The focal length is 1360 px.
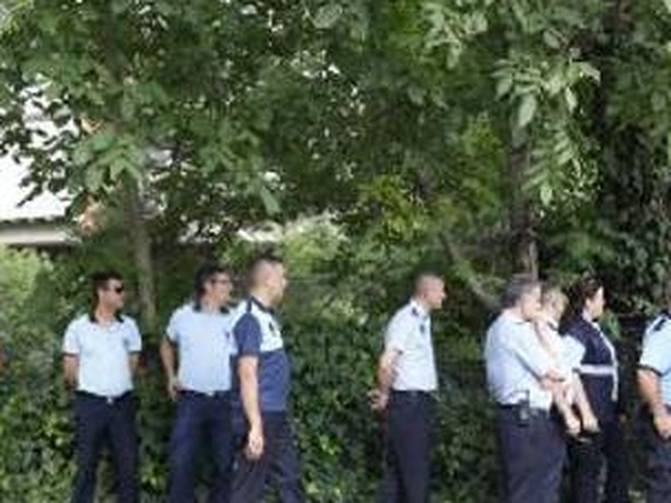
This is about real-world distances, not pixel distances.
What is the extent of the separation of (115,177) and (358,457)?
9.68ft

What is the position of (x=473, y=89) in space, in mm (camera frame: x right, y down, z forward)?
(893, -1066, 9077)

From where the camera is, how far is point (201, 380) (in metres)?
8.70

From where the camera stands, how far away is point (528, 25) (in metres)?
7.78

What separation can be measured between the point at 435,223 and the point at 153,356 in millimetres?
2337

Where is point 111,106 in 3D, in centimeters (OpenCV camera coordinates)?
(-133, -86, 797)

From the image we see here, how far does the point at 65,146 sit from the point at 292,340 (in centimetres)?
208

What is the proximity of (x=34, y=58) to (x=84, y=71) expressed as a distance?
1.03 feet

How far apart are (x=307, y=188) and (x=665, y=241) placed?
296cm

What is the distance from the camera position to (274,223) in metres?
10.4

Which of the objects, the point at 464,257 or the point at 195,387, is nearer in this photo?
the point at 195,387

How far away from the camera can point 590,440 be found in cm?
930

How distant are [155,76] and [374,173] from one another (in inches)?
76.7

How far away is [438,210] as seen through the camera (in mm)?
10358

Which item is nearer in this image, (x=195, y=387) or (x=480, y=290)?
(x=195, y=387)

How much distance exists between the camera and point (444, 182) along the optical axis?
1039 cm

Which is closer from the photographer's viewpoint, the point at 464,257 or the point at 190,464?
the point at 190,464

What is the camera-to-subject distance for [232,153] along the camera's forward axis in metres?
8.37

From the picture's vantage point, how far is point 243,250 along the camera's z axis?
36.6 feet

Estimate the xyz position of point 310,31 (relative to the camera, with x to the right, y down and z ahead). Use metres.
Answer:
(-0.17, -1.45, 8.96)

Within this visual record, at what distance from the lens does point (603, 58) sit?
31.3 ft
